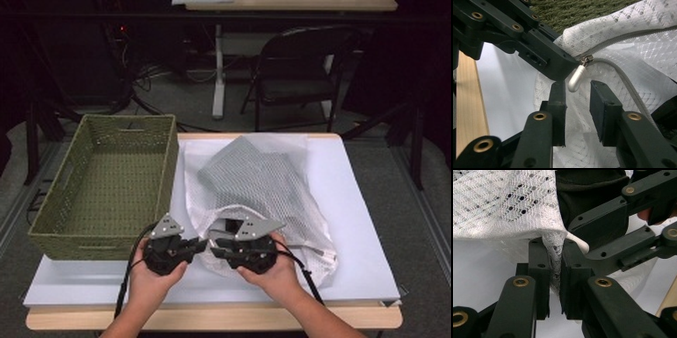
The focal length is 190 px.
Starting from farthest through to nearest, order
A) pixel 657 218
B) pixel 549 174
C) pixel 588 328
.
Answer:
pixel 657 218, pixel 549 174, pixel 588 328

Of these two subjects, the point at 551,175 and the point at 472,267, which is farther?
the point at 472,267

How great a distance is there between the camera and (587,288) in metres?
0.07

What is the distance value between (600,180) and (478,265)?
14.0 cm

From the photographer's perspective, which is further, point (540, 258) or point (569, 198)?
point (569, 198)

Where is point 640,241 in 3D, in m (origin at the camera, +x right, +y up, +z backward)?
(0.045, 0.007, -0.122)

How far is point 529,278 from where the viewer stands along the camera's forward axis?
73 mm

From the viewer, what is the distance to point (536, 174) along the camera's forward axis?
10.5 centimetres

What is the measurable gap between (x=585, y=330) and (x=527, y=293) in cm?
3.1

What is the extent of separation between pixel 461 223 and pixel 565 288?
111mm

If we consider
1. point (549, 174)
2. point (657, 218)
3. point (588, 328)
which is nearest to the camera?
point (588, 328)

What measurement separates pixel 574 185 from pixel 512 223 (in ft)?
0.28

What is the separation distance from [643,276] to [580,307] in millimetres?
180

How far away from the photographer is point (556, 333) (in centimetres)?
16.8

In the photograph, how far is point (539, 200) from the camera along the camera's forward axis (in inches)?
4.06

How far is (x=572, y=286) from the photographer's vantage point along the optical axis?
0.08 metres

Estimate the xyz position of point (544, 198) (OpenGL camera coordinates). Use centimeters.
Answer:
(-1.1, 3.0, -10.3)

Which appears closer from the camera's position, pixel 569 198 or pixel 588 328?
pixel 588 328

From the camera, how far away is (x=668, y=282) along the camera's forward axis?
25.9cm

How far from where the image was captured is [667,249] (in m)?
0.12

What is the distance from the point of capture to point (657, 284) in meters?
0.25

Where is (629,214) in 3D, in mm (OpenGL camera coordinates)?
(45, 28, -144)
